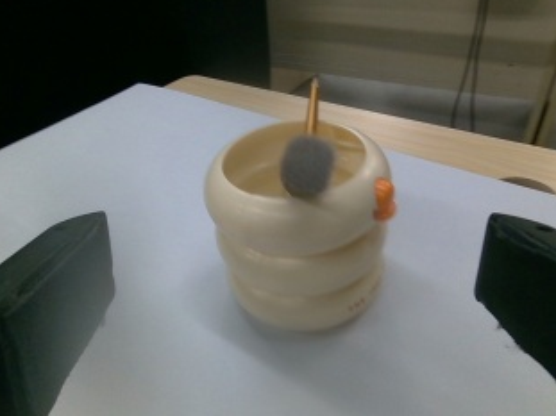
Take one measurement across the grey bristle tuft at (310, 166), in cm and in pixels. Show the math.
Physical size ≈ 2.1 cm
Edge pixels: (281, 166), (331, 166)
Size in the image = 331 - 281 = 50 px
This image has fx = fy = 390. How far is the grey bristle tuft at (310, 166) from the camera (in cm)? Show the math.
Distance from the camera = focal length * physical size / size in the image = 390 * 2.1 / 50 = 16.4 cm
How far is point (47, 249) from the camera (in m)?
0.07
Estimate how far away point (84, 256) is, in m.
0.08
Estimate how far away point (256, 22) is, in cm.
127.8
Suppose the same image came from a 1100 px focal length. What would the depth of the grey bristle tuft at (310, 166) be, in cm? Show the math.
Distance from the camera = focal length * physical size / size in the image = 1100 * 2.1 / 50 = 46.2 cm
